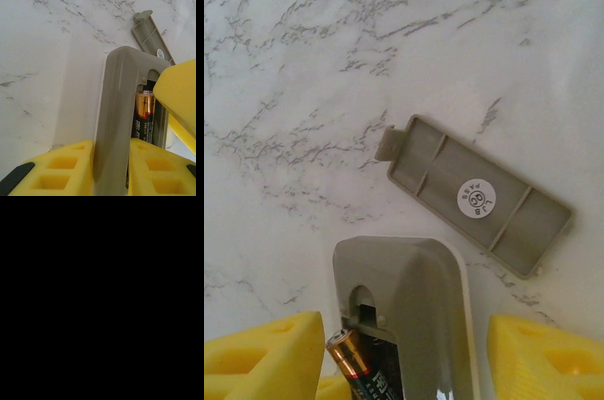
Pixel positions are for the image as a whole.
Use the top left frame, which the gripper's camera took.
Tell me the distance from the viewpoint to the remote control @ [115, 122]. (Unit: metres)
0.085 metres
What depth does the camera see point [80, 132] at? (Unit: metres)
0.093 metres
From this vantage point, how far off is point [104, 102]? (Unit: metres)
0.090 metres
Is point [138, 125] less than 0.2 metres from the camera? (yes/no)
yes
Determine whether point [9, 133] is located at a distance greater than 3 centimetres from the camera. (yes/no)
yes
